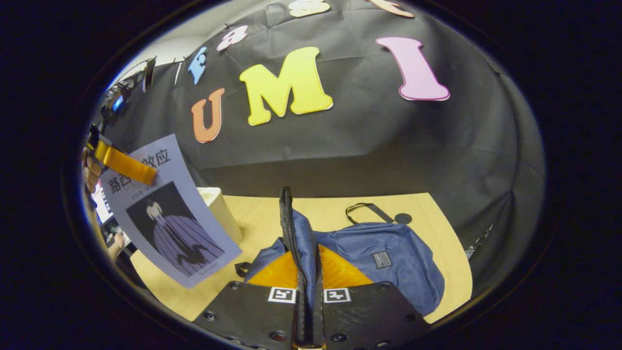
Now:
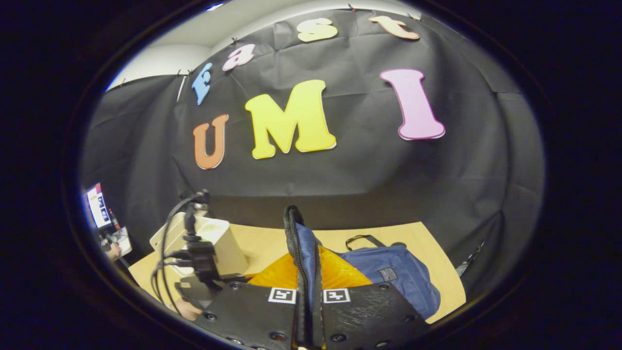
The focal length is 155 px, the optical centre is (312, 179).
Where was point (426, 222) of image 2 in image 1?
[434, 194]
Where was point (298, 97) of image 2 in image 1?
[291, 63]
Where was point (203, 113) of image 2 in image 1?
[200, 91]
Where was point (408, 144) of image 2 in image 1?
[411, 104]
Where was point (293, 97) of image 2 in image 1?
[286, 63]
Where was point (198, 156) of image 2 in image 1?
[197, 131]
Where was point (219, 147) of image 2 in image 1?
[216, 119]
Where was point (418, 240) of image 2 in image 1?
[425, 213]
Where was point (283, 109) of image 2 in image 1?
[276, 75]
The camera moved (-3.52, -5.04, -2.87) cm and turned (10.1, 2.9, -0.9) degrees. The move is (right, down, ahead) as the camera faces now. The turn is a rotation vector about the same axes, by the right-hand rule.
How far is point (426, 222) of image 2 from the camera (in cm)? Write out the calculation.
Same point in image 1: (434, 194)
Lens distortion: too large to triangulate
Depth by eye ≈ 47.4 cm
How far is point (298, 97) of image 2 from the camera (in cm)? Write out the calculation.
Same point in image 1: (291, 63)
Lens distortion: too large to triangulate
Depth by eye ≈ 49.6 cm
